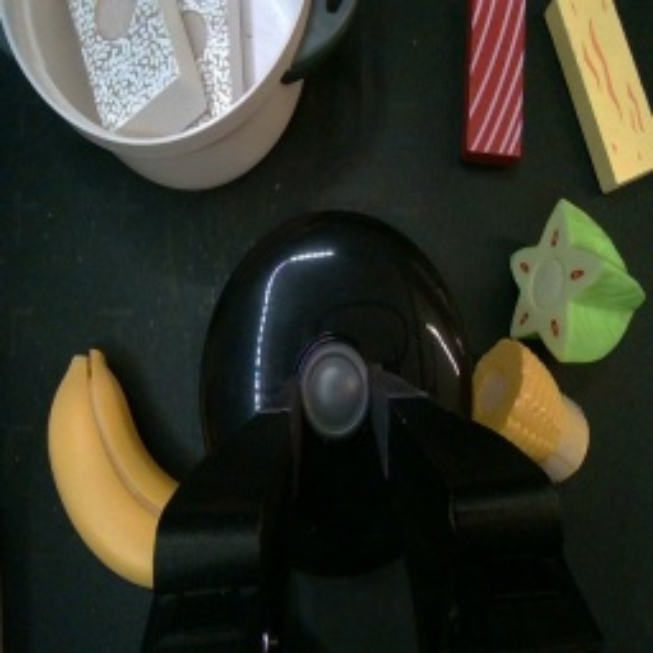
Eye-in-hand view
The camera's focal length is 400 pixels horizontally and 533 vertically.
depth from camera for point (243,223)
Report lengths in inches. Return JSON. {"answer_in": 7.6}
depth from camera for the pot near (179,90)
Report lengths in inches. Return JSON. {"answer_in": 5.7}
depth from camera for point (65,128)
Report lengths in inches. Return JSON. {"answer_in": 7.8}
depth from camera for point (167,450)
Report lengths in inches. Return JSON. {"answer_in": 7.3}
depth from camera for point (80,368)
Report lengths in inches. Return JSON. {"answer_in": 6.7}
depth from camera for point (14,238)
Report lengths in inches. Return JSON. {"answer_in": 7.7}
